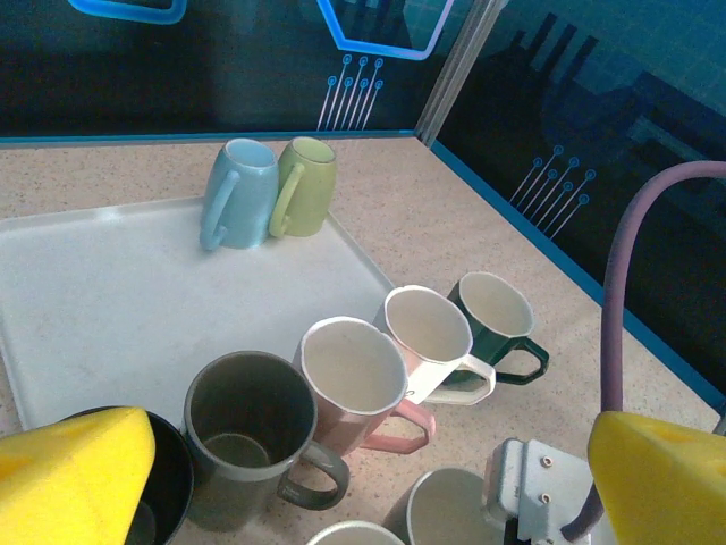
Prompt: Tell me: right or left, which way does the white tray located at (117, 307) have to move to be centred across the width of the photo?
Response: Right

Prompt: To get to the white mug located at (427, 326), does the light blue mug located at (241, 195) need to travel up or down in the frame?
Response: Down

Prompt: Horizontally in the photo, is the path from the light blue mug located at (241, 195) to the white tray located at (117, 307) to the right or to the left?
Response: Left

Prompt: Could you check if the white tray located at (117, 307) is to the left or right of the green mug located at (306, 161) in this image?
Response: Left

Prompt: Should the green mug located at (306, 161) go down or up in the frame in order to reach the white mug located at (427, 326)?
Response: Down

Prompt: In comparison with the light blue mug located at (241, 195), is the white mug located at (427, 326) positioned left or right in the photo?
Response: Right

